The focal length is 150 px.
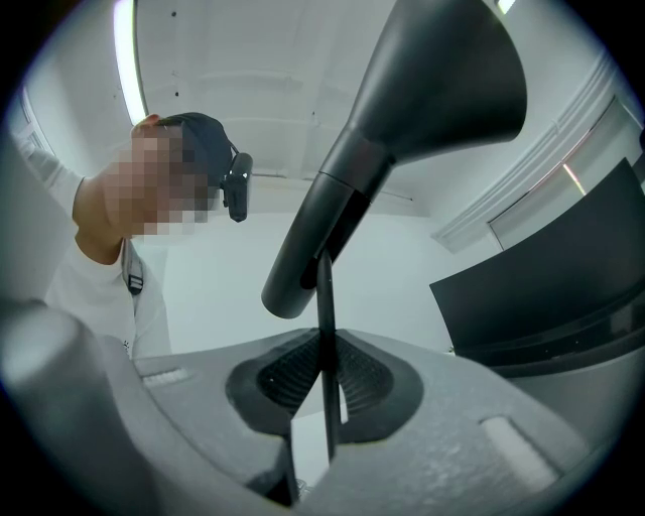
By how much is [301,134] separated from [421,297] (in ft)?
9.84

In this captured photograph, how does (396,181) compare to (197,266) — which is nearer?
(197,266)

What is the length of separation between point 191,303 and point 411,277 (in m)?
2.60

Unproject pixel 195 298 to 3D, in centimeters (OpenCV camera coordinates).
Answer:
(-116.3, 39.1, 110.4)

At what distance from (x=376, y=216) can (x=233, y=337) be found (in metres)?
2.57

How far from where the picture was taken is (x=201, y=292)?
3.764 feet

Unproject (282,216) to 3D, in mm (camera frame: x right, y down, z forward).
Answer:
(-535, -511, 1901)

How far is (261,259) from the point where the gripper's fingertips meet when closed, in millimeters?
1535

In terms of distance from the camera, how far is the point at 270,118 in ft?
5.46

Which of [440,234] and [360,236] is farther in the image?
[440,234]

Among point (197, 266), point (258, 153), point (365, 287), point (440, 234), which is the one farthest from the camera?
point (440, 234)

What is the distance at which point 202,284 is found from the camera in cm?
118.5

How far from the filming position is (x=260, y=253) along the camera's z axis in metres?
1.53

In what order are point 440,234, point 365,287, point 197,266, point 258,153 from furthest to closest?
point 440,234, point 258,153, point 365,287, point 197,266

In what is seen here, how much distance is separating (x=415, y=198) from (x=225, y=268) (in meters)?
4.32

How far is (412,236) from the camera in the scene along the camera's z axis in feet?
8.22

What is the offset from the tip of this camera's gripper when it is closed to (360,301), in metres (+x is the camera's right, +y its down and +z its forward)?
(0.404, 0.455, 1.498)

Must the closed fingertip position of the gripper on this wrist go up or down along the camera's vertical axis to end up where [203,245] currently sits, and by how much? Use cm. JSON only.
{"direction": "up", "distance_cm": 16.1}

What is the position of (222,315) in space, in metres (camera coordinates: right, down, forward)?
(-0.875, 0.520, 1.117)

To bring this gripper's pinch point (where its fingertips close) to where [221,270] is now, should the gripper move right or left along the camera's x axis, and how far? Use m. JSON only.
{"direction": "left", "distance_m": 0.989}

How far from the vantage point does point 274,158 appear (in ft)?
7.41

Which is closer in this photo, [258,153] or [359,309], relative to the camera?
[359,309]

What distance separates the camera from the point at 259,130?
5.840ft

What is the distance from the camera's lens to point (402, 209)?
3004mm

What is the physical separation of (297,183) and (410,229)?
2194 millimetres

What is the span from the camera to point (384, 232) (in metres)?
2.32

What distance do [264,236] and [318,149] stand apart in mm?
1810
